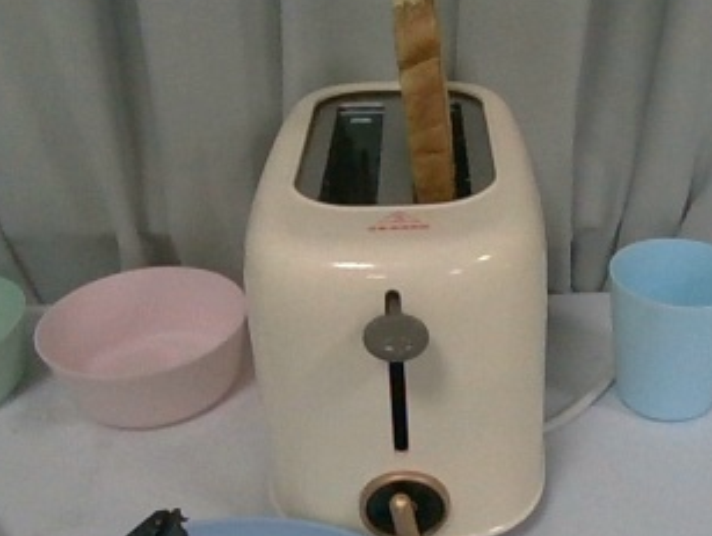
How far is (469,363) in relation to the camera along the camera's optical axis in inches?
14.73

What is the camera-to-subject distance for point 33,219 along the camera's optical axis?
0.606 meters

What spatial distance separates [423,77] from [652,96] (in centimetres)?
19.2

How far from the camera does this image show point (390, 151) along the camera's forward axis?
1.530ft

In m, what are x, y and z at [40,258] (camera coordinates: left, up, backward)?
(0.203, 0.005, -0.625)

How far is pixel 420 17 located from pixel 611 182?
0.220m

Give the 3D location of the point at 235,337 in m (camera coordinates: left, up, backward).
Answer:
(0.068, -0.040, -0.538)

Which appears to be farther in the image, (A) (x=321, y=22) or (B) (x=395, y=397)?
(A) (x=321, y=22)

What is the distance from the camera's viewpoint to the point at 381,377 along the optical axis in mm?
373

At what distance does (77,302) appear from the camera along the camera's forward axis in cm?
58.1

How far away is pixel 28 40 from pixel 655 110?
0.362 m

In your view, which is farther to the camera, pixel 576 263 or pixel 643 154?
pixel 576 263

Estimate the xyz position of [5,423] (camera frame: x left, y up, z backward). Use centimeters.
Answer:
(19.9, -8.9, -54.6)

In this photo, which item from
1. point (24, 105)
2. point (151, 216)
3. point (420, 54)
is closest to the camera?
point (420, 54)

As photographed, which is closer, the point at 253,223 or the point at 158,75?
the point at 253,223

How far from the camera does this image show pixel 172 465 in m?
0.504

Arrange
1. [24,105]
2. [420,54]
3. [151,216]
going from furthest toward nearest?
[151,216] → [24,105] → [420,54]

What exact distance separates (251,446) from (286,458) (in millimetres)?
102

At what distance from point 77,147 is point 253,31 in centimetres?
13.5

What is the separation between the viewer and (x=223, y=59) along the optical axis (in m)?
0.529

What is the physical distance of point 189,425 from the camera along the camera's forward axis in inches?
20.89

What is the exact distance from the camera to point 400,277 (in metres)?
0.360
